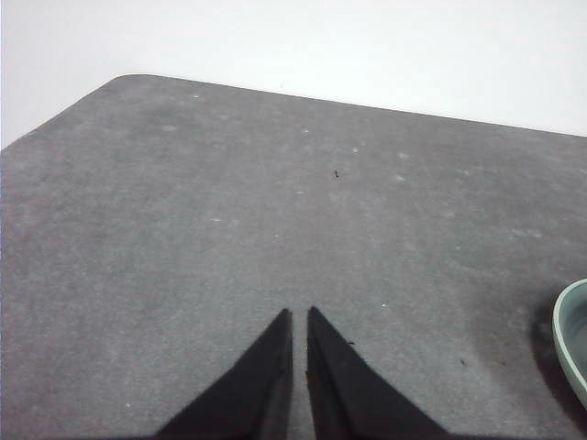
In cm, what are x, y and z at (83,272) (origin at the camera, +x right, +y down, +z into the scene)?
(-15.2, 3.7, 29.4)

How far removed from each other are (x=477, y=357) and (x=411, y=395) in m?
0.062

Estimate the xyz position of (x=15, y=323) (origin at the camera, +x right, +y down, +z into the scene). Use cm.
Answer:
(-17.1, 6.2, 25.1)

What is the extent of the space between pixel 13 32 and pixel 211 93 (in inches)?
12.90

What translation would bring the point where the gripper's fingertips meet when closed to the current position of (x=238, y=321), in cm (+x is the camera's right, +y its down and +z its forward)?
(-4.2, 3.7, 15.2)

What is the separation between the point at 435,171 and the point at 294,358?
35.0 cm

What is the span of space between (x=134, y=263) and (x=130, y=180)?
0.129 metres

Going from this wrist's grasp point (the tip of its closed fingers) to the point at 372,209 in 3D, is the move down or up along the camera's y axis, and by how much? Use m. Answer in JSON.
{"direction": "up", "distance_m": 0.041}

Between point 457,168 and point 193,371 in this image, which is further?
point 457,168

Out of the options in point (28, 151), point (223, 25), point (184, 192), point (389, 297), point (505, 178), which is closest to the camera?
point (389, 297)

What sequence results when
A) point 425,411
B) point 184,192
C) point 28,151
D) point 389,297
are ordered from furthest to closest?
point 28,151 → point 184,192 → point 389,297 → point 425,411

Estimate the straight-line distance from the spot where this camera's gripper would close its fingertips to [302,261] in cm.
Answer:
21.3

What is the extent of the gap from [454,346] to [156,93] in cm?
54.8

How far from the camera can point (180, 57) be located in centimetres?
68.2

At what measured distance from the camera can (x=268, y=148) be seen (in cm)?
51.8

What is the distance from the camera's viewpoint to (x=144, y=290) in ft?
0.942

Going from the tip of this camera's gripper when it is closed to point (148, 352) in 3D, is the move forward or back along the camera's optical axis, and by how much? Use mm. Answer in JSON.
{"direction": "forward", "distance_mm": 123}

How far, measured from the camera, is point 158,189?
1.315 feet

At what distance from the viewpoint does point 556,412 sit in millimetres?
248

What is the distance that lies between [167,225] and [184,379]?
15.4cm

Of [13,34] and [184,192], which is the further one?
[13,34]

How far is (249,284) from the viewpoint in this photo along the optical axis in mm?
305

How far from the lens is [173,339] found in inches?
10.07

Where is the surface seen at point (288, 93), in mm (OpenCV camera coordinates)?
(-20, -217, 712)

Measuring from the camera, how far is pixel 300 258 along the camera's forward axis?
0.338 m

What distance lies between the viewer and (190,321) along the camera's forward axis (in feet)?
0.884

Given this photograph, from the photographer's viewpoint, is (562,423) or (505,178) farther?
(505,178)
